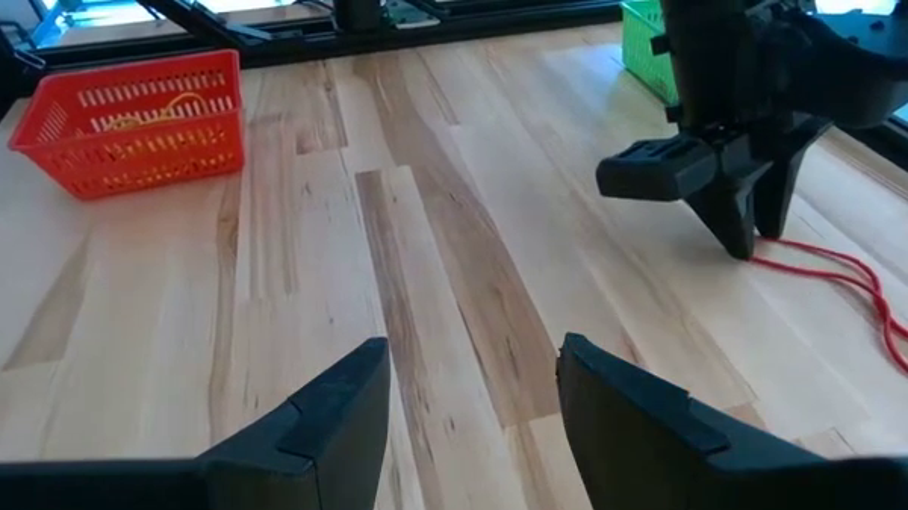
1. To center the gripper on the red basket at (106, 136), go left or right? Answer in a sentence.
I'd say left.
2. Tell me whether the jaws would still fall short of the red basket once pushed 50 cm along their axis.
nope
3. Seen from my wrist camera, is the red basket above or below my line, and how far? Tell me briefly.
Should be 2.6 cm up.
